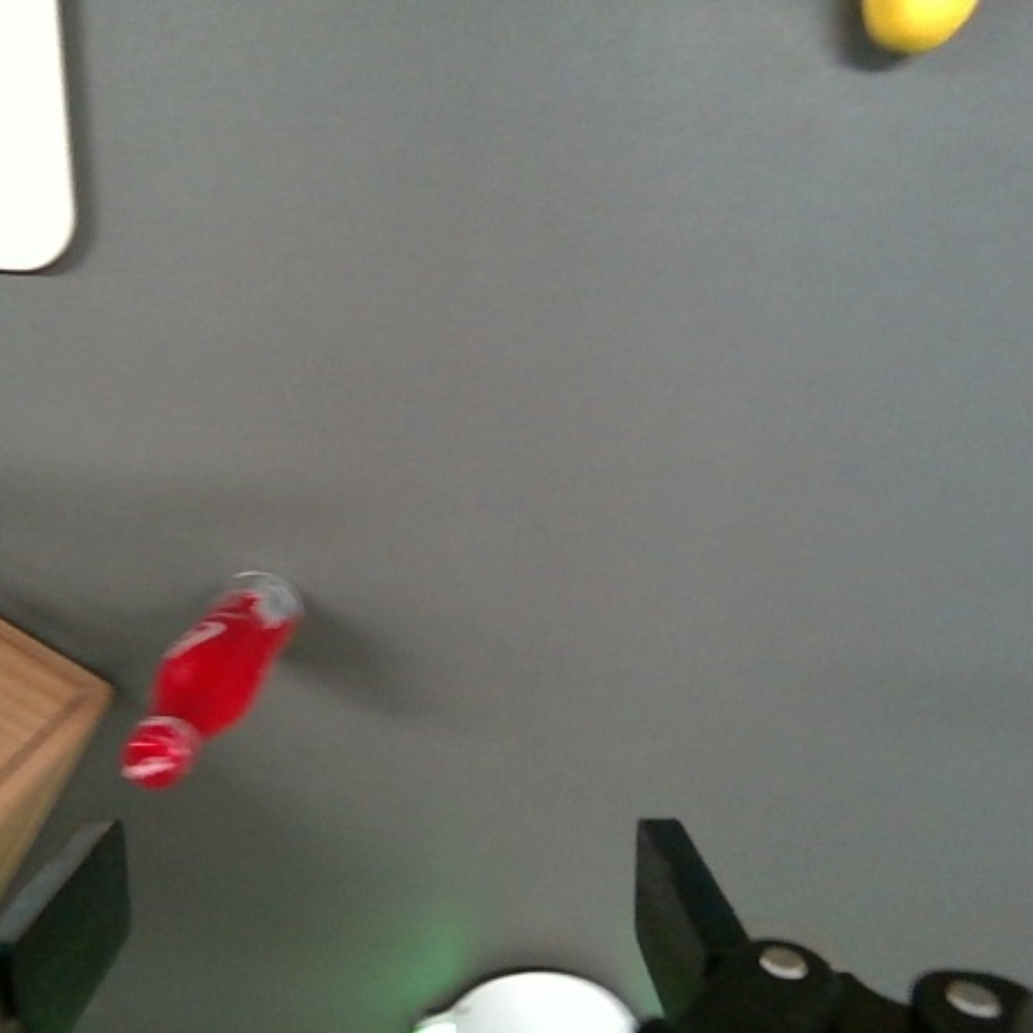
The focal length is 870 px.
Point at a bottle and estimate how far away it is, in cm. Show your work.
Position in the image: (214, 672)
Endpoints: (164, 655), (247, 704)
Apparent size = sqrt((247 - 164)^2 + (704 - 655)^2) = 96 px
Physical size ≈ 5.2 cm
Distance from the camera = focal length * physical size / apparent size = 870 * 5.2 / 96 = 47.1 cm
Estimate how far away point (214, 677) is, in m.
0.453
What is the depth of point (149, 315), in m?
0.514
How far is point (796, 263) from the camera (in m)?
0.477
